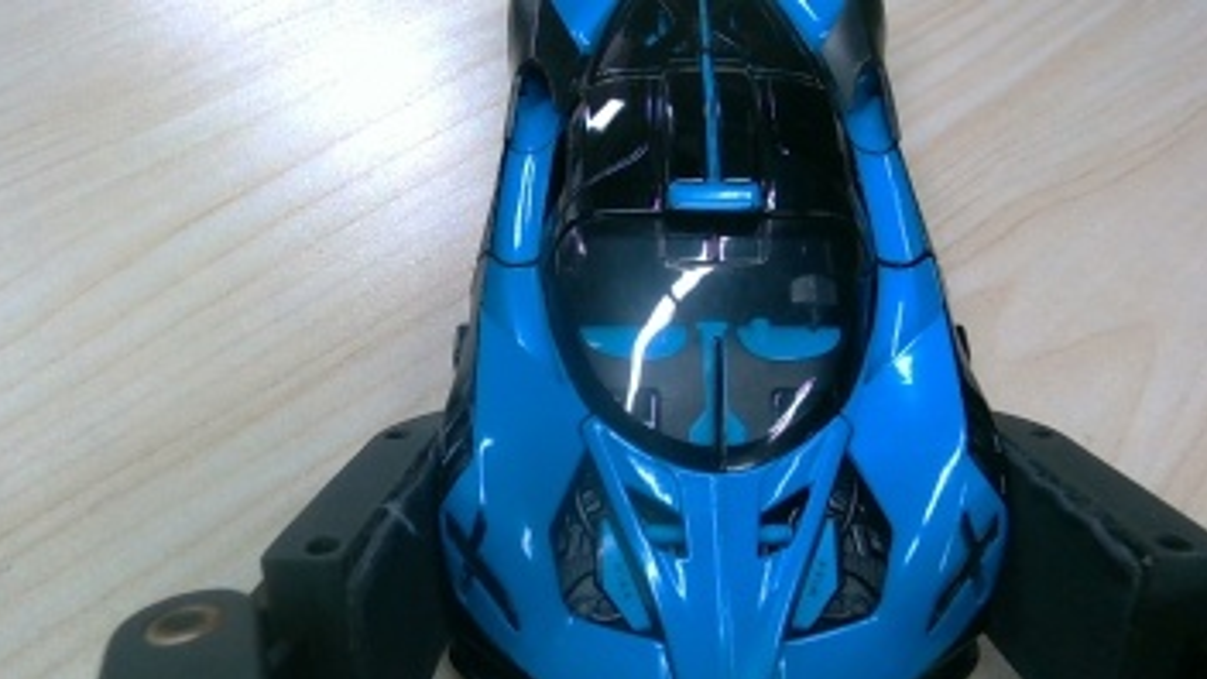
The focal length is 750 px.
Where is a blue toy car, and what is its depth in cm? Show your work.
Position in the image: (721, 516)
Edges: (454, 392), (978, 392)
Apparent size = 978 − 454 = 524 px
Actual size ≈ 5.9 cm
Distance from the camera = focal length × actual size / apparent size = 750 × 5.9 / 524 = 8.4 cm
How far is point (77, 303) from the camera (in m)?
0.13
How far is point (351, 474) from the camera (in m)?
0.08
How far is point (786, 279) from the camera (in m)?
0.09
